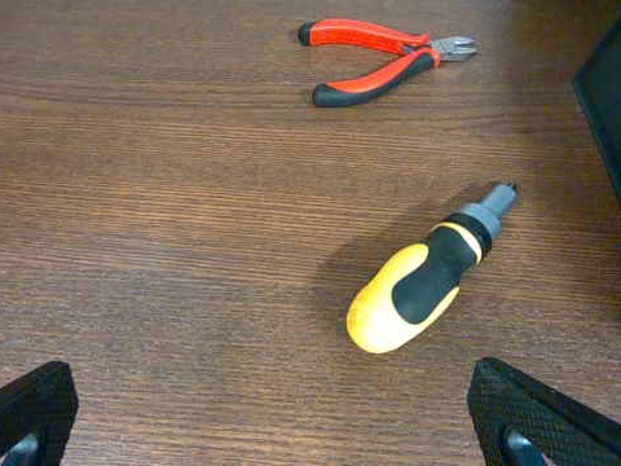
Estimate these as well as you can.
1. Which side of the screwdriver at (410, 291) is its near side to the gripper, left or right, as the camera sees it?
Left
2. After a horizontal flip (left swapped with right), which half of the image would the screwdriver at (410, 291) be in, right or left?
Left
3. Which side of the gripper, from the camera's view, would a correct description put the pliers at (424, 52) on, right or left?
Right
